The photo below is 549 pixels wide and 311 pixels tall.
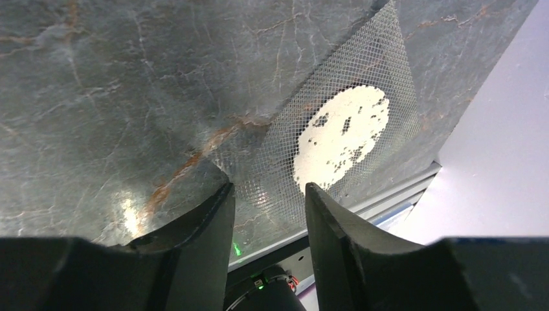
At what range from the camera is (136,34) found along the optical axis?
0.085m

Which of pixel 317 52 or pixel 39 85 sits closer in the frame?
pixel 39 85

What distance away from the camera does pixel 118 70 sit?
8.8cm

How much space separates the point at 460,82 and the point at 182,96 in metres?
0.254

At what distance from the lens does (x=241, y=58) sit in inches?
4.32

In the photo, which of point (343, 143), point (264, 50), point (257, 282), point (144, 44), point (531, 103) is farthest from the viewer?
point (531, 103)

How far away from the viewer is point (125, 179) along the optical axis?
0.112 meters

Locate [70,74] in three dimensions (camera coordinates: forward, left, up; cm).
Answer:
(8.1, 5.9, 2.4)

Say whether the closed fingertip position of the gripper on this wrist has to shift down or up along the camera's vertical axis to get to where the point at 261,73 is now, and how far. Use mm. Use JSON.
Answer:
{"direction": "up", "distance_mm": 52}

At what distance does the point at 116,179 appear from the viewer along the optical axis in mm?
110

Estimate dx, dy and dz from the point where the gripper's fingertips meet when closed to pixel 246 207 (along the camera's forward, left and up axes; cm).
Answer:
(2.3, 1.5, -1.5)

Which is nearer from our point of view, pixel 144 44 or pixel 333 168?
pixel 144 44

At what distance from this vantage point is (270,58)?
0.118 metres

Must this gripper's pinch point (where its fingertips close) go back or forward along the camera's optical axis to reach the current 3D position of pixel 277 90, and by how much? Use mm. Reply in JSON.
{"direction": "back", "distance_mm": 19}

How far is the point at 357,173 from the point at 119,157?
0.186m

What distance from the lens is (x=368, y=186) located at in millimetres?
270

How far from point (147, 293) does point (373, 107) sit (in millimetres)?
174

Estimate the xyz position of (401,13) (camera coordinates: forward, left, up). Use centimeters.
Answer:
(14.8, -6.8, 7.6)

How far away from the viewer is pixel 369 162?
23.7 cm

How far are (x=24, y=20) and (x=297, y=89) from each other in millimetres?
101

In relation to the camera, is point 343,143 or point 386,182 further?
point 386,182

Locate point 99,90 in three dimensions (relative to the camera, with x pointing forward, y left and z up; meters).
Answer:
(0.088, 0.055, 0.021)

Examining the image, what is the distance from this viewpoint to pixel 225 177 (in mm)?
146

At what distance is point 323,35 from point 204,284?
0.111m

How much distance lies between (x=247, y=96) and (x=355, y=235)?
0.074 m

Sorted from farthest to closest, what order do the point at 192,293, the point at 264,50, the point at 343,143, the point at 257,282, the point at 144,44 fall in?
the point at 257,282 > the point at 343,143 > the point at 264,50 > the point at 144,44 > the point at 192,293

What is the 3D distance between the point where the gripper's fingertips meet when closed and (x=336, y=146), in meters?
0.065
